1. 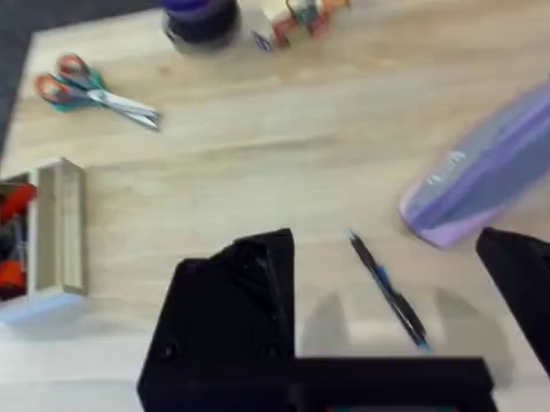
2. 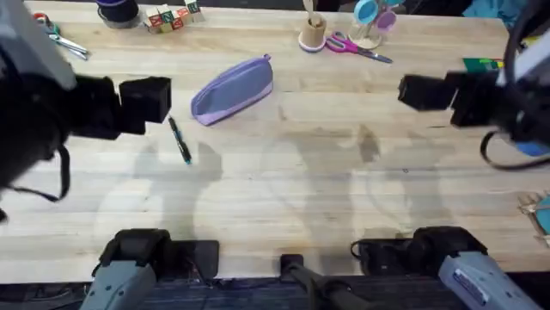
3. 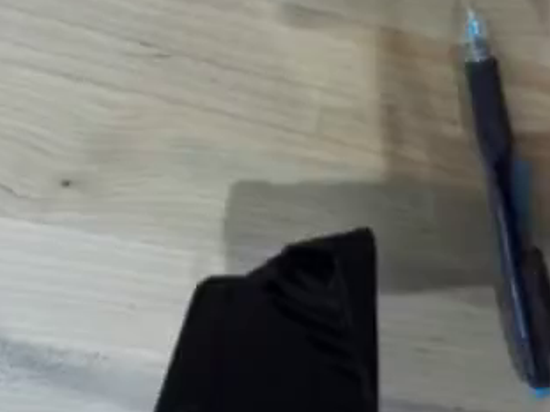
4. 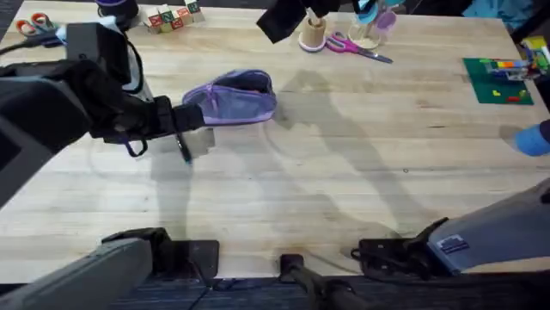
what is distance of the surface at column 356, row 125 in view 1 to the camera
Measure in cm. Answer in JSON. {"answer_cm": 51.3}
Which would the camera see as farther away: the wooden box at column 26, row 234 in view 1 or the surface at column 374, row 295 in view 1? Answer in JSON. {"answer": "wooden box at column 26, row 234 in view 1"}
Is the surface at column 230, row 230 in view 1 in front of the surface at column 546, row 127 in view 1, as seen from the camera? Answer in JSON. {"answer": false}
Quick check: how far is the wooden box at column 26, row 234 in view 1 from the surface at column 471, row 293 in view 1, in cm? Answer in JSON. {"answer_cm": 52.1}
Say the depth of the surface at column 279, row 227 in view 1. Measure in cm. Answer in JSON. {"answer_cm": 48.9}
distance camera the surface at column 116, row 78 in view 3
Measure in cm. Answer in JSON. {"answer_cm": 22.3}
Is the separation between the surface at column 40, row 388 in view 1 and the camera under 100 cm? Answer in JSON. {"answer": true}
